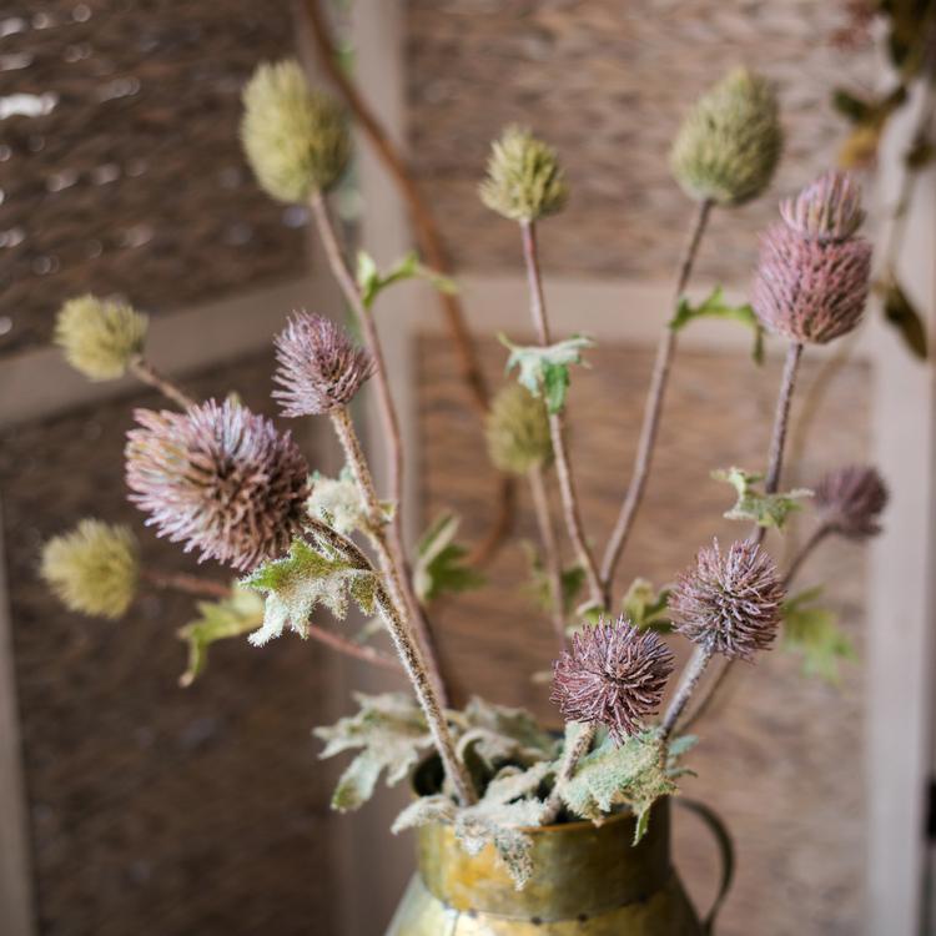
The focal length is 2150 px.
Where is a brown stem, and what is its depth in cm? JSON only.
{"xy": [650, 414], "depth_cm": 96.5}
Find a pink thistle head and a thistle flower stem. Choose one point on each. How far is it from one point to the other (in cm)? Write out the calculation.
Pink thistle head: at (219, 482), depth ≈ 76.0 cm
Thistle flower stem: at (386, 421), depth ≈ 97.3 cm
Offset in the image plane ≈ 5.7 cm
Depth offset = 97.3 - 76.0 = 21.3 cm
Total distance = √(offset in the image plane² + depth offset²) = √(5.7² + 21.3²) = 22.0 cm
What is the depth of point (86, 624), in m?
1.255
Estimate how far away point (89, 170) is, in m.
1.227
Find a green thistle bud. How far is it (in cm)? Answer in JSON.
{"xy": [292, 134], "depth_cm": 99.0}
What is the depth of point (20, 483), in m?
1.203
